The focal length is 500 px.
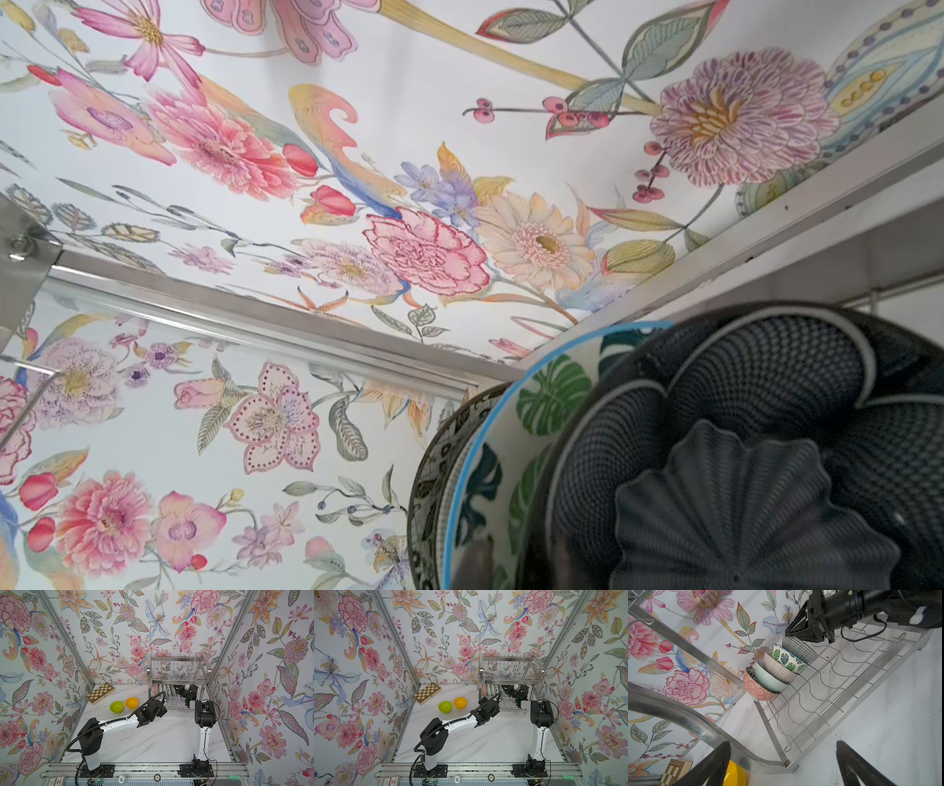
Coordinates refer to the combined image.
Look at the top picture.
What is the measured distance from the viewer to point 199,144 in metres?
0.416

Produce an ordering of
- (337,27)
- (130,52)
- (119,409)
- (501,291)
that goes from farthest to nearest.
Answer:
(119,409), (501,291), (130,52), (337,27)

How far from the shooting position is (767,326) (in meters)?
0.104

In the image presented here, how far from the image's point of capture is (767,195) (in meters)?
0.279

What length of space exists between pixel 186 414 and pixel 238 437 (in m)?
0.085

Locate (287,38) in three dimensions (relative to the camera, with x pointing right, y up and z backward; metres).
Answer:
(-0.104, 0.138, -0.290)

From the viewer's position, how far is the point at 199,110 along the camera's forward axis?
0.374 m

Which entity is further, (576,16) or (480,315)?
(480,315)

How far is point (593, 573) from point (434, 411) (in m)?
0.832

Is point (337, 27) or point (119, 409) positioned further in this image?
point (119, 409)

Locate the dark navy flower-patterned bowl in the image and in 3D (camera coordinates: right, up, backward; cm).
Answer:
(743, 575), at (6.5, -6.2, -11.3)

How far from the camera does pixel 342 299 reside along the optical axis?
0.672m

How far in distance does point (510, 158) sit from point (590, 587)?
28.5cm

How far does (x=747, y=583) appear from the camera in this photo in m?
0.112

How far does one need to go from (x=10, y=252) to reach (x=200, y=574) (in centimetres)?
68.6

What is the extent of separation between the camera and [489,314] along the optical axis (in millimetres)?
579

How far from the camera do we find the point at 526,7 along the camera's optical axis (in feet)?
0.758

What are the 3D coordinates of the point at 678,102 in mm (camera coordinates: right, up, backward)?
(111, 96, -251)
